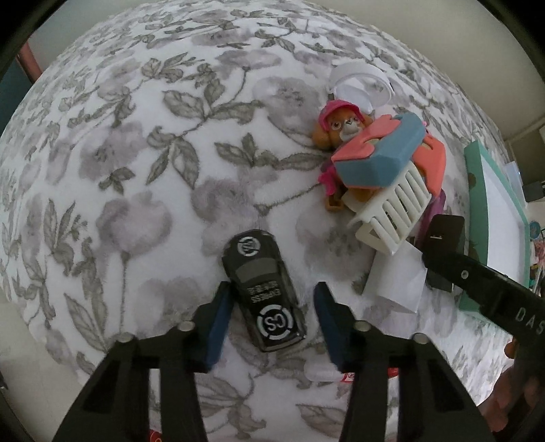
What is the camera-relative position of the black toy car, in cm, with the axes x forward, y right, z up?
(10.9, -1.0, -1.4)
